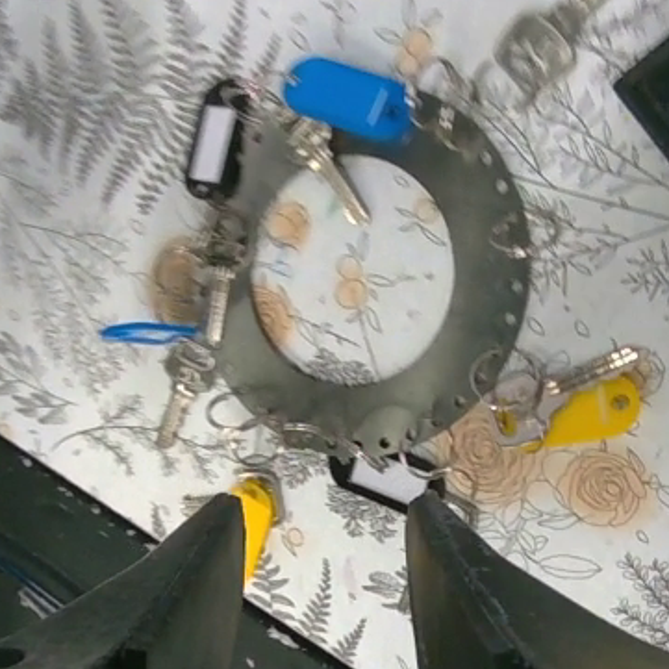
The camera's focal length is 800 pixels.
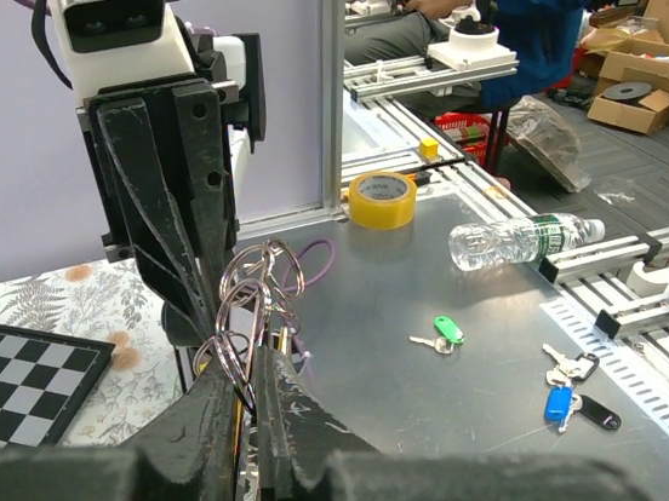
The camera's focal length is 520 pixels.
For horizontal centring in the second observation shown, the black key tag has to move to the left.
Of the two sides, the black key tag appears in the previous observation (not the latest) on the left.
